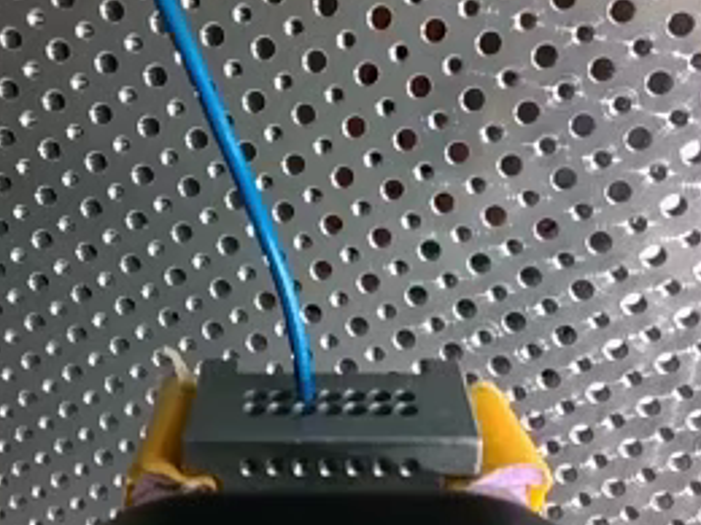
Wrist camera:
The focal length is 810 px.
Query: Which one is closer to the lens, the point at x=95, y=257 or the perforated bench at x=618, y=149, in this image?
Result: Comparing the point at x=95, y=257 and the perforated bench at x=618, y=149, the smaller distance from the camera belongs to the perforated bench at x=618, y=149.
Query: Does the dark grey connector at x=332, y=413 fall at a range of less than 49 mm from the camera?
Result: no
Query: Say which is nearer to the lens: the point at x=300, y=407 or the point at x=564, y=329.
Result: Of the point at x=300, y=407 and the point at x=564, y=329, the one in front from the camera's view is the point at x=300, y=407.
